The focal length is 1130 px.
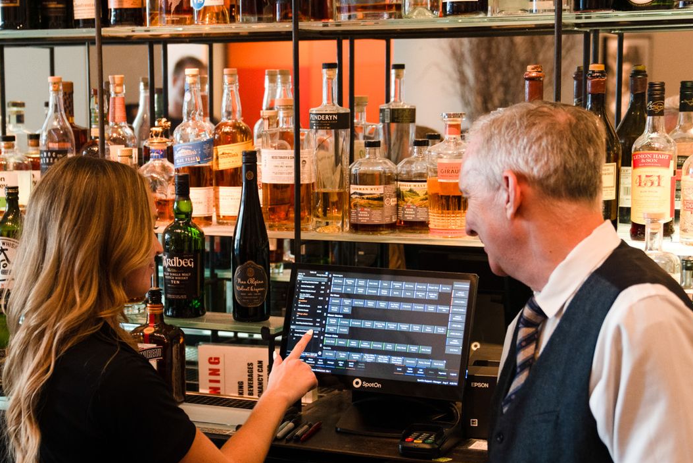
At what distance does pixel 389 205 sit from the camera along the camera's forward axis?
2532 millimetres

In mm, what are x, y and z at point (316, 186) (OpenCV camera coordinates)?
(-72, -107, 2697)

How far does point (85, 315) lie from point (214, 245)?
1.76m

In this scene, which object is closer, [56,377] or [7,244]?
[56,377]

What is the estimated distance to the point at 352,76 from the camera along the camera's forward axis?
9.78 ft

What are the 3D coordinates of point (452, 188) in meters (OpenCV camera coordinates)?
(0.23, -0.09, 2.48)

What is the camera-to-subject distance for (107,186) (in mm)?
1861

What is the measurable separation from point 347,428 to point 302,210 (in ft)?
1.88

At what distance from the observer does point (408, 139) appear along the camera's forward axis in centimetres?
272

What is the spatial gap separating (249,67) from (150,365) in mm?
4661

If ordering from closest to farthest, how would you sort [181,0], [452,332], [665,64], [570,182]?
1. [570,182]
2. [452,332]
3. [181,0]
4. [665,64]

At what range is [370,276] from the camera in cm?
233

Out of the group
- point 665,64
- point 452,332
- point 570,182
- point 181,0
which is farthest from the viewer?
point 665,64

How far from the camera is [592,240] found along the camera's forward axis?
162cm

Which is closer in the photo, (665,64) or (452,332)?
(452,332)

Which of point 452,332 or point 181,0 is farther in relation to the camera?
point 181,0

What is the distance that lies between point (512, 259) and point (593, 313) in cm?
18

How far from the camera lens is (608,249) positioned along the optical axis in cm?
161

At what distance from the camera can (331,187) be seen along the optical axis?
107 inches

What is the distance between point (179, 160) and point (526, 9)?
2.79 ft

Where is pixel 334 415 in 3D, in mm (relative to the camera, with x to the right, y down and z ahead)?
(-27, 402, 2474)

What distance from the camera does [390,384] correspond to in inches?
89.3

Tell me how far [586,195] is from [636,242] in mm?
817
